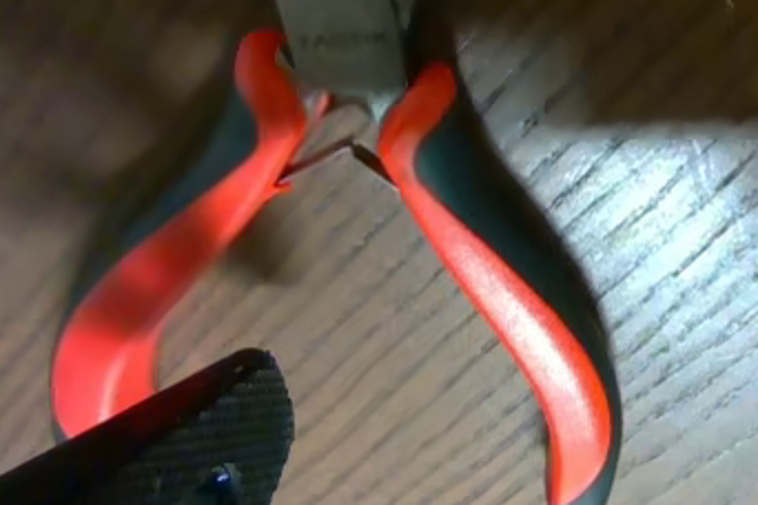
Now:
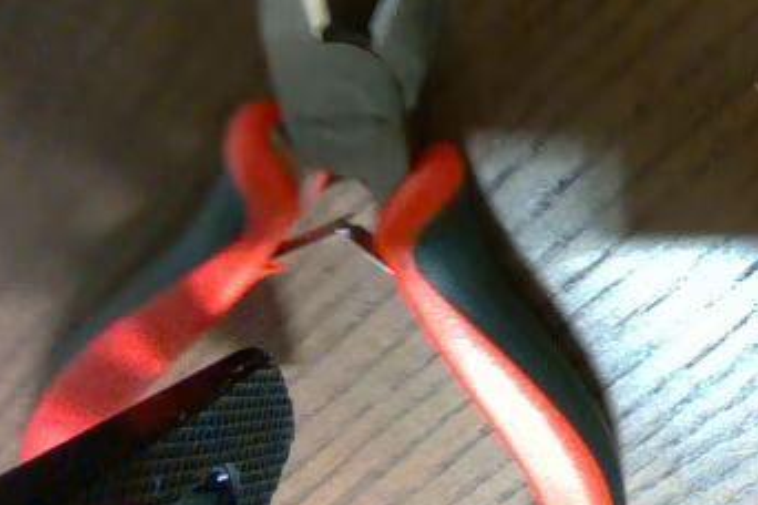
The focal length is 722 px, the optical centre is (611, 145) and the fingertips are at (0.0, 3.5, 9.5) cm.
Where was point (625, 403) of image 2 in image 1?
[617, 313]
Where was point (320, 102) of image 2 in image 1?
[321, 23]
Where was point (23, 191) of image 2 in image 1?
[40, 128]
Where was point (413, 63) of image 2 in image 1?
out of view
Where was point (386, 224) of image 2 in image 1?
[387, 141]
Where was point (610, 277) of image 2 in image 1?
[599, 190]
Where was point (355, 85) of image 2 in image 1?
[354, 4]
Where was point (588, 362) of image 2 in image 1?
[581, 274]
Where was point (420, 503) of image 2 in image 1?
[428, 421]
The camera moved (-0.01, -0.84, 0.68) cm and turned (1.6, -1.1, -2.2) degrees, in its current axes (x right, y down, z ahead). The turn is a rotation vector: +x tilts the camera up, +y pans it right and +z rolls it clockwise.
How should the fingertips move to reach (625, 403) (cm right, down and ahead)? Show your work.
Same point in image 1: (617, 313)
Lens distortion: small
With the camera's turn undone = (617, 313) rotated by (-1.6, 1.1, 2.2) degrees = (624, 335)
Parallax in y = 335 - 403 = -68 px
Pixels from centre = 335 - 145 = 190 px
Depth = (focal length · move down - pixels from centre · move ahead) / parallax = (722 · (-0.84) - 190 · 0.68) / (-68) = (-606.48 - 129.2) / (-68) = -735.68 / (-68) = 10.8 cm
Right of the camera = (x - centre x) · depth / focal length = (625 - 611) · 10.8 / 722 = 0.2 cm
Down from the camera = (y - centre y) · depth / focal length = (403 - 145) · 10.8 / 722 = 3.9 cm
Offset = (right, down, depth) - fingertips = (0.2, 3.9, 10.8) - (0.0, 3.5, 9.5) = (0.2, 0.4, 1.3) cm
Is that point where the fingertips would close? maybe
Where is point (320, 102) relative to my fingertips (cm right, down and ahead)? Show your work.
Same point in image 1: (321, 23)
Lens distortion: small
With the camera's turn undone = (321, 23) rotated by (-1.6, 1.1, 2.2) degrees = (343, 34)
Parallax in y = 34 - 102 = -68 px
Pixels from centre = 34 - 145 = -111 px
Depth = (focal length · move down - pixels from centre · move ahead) / parallax = (722 · (-0.84) - (-111) · 0.68) / (-68) = (-606.48 - (-75.48)) / (-68) = -531 / (-68) = 7.8 cm
Right of the camera = (x - centre x) · depth / focal length = (320 - 611) · 7.8 / 722 = -3.1 cm
Down from the camera = (y - centre y) · depth / focal length = (102 - 145) · 7.8 / 722 = -0.5 cm
Offset = (right, down, depth) - fingertips = (-3.1, -0.5, 7.8) - (0.0, 3.5, 9.5) = (-3.1, -4.0, -1.7) cm
Is that point where the fingertips would close? no
